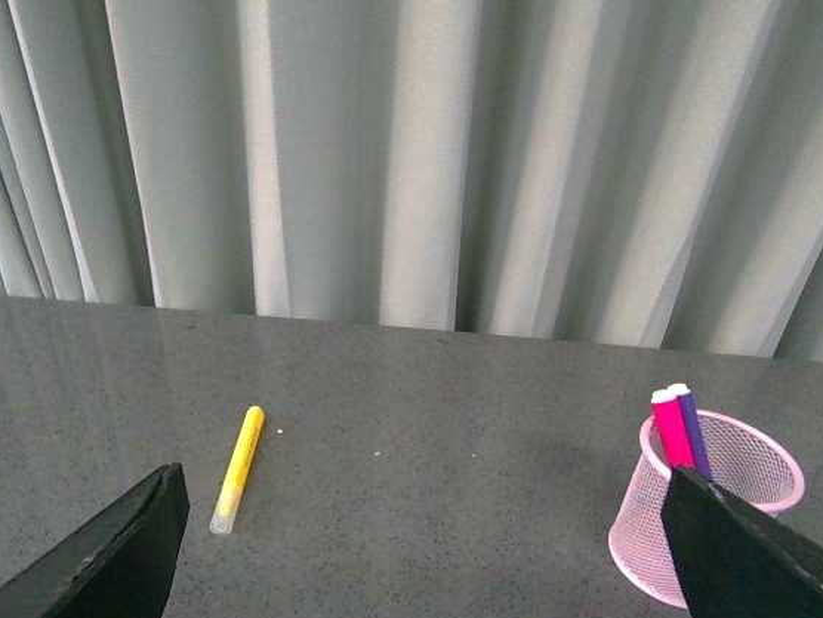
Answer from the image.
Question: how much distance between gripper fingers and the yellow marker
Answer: 0.370 m

